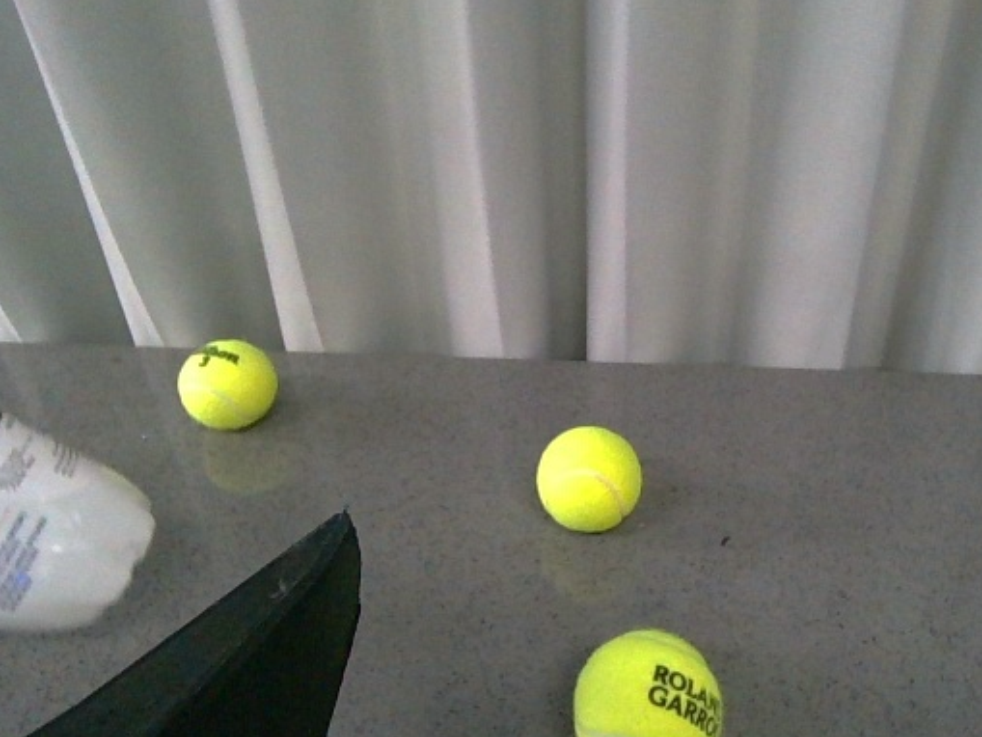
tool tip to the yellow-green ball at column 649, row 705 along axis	13.1cm.
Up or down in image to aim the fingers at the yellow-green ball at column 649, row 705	Down.
